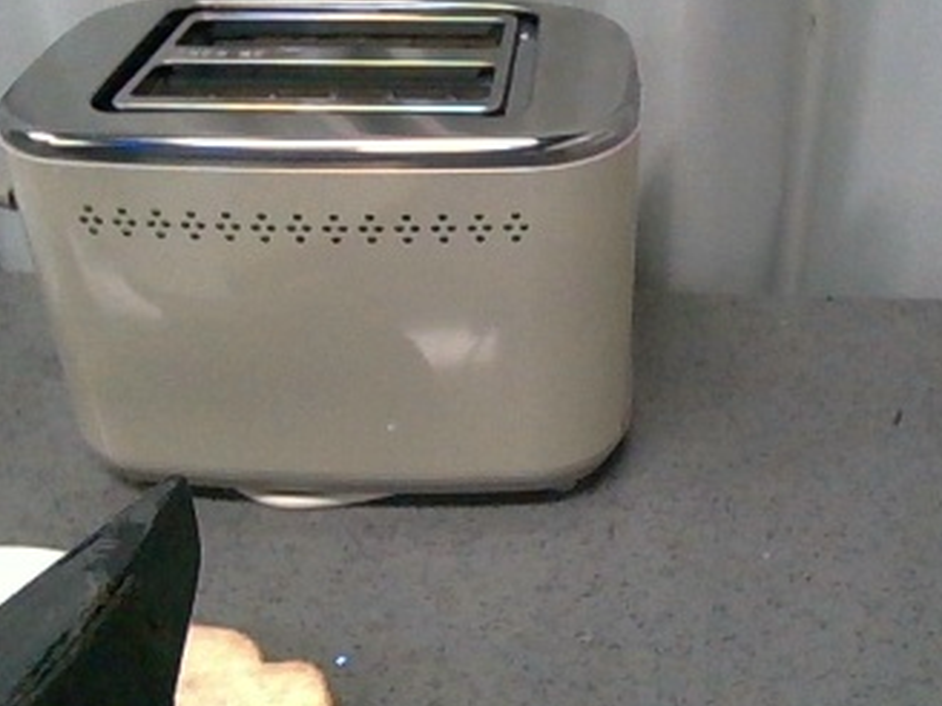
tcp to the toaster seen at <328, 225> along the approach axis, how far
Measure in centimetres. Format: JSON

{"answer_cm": 29.4}

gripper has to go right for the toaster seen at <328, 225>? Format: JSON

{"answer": false}

